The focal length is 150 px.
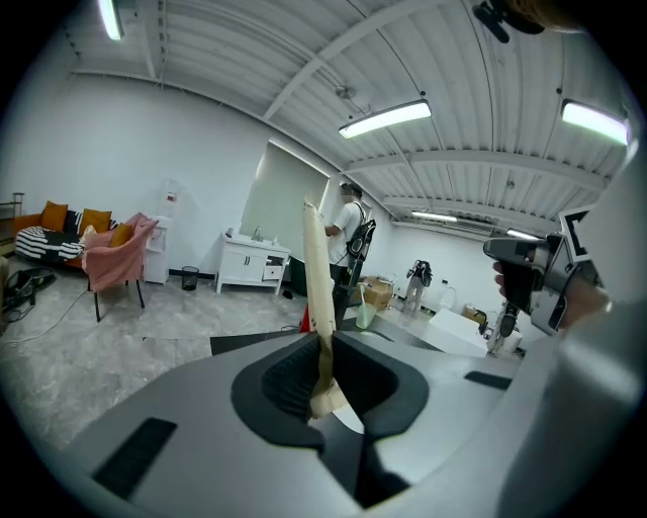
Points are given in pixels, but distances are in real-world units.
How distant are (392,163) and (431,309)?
4.227 m

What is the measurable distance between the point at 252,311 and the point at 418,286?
11.599 ft

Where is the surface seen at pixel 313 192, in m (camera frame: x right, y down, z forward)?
(-0.212, -1.375, 3.000)

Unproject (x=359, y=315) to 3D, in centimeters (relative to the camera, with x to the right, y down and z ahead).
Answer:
(15.2, 24.2, 62.7)

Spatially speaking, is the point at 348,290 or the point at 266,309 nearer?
the point at 348,290

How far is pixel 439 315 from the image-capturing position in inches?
78.60

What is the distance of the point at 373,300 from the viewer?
283.5cm

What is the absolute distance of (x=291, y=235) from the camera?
2.924 m

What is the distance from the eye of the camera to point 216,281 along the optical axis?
2058 mm

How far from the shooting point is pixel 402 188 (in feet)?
10.862

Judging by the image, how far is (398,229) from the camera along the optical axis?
5.147 m

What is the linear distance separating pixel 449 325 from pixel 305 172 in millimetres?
3556

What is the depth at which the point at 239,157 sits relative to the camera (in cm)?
190.1

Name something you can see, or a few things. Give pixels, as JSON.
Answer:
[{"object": "tube", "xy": [317, 283]}]

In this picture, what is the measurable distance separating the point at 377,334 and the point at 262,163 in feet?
9.155

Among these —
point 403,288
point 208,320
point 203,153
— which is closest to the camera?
point 208,320

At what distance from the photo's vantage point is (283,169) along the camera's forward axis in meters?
2.456

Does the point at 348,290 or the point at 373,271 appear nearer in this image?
the point at 348,290
